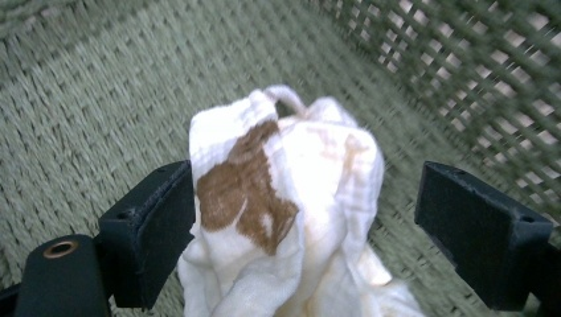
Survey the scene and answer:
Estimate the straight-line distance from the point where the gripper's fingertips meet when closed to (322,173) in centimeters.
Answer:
4.4

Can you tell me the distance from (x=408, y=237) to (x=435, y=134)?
65 mm

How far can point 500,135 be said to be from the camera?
0.474 ft

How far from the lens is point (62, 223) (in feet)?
0.56

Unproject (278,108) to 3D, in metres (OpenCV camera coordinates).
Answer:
(-0.001, -0.032, 0.187)

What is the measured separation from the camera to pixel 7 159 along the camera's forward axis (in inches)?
7.34

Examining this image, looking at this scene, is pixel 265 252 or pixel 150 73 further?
pixel 150 73

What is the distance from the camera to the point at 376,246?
0.521ft

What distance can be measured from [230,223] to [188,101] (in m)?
0.10

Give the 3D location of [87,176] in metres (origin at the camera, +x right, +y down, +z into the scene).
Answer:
(-0.122, 0.011, 0.180)

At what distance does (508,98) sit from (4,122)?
0.30 meters

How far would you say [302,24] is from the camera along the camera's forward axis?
20.3 centimetres

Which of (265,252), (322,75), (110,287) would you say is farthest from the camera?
(322,75)

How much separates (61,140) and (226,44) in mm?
129

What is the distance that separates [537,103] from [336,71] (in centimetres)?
10.6

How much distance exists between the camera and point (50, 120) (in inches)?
7.64

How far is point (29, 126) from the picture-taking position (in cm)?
19.3

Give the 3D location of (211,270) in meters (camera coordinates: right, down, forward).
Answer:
(-0.036, 0.057, 0.147)

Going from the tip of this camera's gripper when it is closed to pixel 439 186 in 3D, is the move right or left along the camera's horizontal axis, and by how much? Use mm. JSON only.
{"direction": "right", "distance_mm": 38}

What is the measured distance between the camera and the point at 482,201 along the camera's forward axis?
0.232 feet

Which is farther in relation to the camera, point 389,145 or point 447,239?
point 389,145

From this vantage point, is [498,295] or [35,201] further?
[35,201]

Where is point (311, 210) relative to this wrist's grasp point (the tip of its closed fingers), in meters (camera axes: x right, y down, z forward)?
(0.006, 0.018, 0.028)

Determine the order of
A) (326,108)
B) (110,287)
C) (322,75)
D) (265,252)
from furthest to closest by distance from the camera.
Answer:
(322,75) > (326,108) > (265,252) > (110,287)

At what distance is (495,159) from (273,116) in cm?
12.5

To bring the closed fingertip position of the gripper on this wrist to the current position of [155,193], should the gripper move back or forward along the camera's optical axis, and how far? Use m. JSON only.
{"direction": "back", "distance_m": 0.039}

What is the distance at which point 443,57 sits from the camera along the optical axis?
0.474 feet
